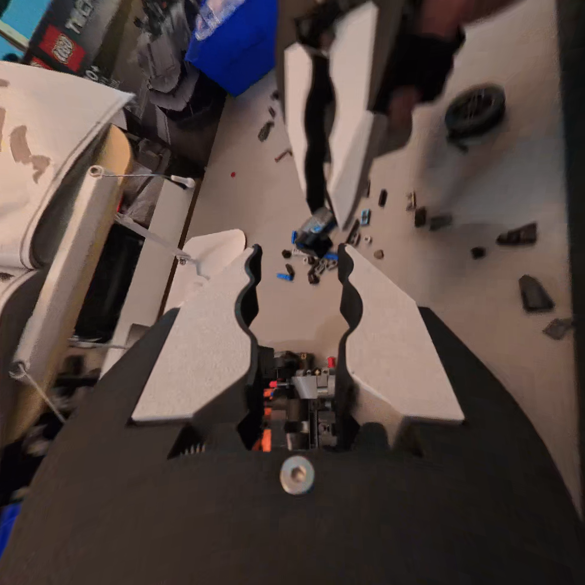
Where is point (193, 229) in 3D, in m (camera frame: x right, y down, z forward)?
(-0.172, -0.112, 0.499)

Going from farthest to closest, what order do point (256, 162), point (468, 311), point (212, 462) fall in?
point (256, 162) → point (468, 311) → point (212, 462)

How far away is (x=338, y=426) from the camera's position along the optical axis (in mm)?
211

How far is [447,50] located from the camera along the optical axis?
133 mm

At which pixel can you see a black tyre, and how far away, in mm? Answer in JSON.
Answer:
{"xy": [475, 117], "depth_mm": 222}

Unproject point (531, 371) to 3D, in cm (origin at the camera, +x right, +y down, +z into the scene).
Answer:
(14.8, 4.8, 17.5)

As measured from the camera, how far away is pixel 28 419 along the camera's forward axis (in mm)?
261

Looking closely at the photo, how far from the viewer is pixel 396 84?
0.133 meters

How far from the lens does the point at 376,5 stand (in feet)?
0.366

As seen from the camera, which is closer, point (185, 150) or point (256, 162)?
point (256, 162)

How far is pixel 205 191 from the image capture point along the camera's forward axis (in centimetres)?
51.1

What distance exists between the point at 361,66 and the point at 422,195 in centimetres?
15.2

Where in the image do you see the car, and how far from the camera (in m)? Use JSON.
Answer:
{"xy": [306, 386], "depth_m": 0.218}

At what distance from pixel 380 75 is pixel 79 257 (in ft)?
0.972

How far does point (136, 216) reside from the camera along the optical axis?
123.7cm

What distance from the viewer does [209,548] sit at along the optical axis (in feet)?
0.144

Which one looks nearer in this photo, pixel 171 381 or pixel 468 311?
pixel 171 381

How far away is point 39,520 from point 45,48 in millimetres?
532

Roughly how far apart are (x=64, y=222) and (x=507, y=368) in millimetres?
391

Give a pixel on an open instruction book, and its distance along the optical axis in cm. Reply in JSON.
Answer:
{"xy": [16, 158], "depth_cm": 27.6}
